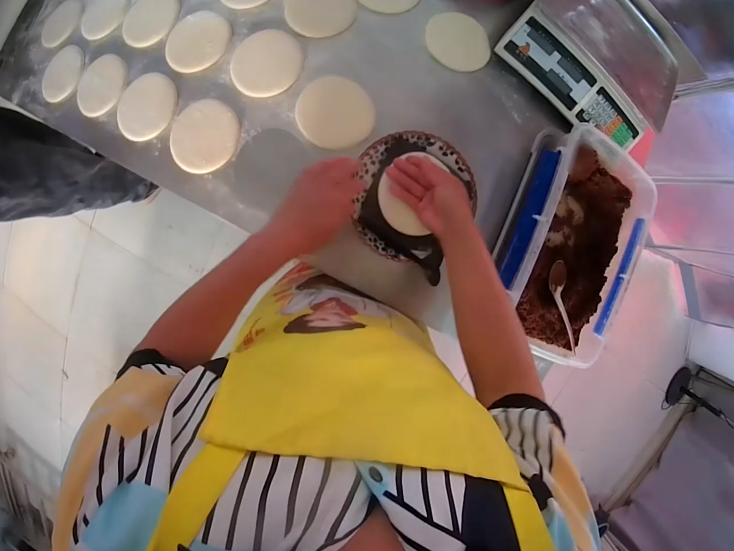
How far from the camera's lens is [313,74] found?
500 millimetres

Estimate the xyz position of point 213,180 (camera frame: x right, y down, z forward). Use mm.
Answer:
(-239, -148, 505)

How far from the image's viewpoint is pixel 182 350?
34.0 cm

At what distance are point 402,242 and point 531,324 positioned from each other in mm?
258

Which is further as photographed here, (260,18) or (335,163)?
(260,18)

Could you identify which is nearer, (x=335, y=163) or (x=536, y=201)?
(x=335, y=163)

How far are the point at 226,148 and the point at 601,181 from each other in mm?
653

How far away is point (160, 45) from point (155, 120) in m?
0.150

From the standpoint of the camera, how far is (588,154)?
1.578ft

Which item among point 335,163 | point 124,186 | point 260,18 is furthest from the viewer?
point 124,186

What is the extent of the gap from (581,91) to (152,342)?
748 millimetres

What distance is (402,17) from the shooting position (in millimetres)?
488

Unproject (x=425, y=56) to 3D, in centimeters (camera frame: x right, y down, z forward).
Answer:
(9.7, -36.6, 51.0)

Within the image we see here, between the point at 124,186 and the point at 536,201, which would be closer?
the point at 536,201

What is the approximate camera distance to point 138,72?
1.489ft

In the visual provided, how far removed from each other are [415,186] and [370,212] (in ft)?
0.254

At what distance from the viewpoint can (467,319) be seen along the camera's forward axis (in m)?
0.419

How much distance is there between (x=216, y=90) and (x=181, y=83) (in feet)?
0.232

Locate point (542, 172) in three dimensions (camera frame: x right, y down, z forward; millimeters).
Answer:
(277, -164, 499)

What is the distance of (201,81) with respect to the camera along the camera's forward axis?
1.552ft

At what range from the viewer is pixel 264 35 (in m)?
0.464

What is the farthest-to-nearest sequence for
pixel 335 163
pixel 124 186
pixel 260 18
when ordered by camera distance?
pixel 124 186 > pixel 260 18 > pixel 335 163

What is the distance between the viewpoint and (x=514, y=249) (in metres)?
0.507
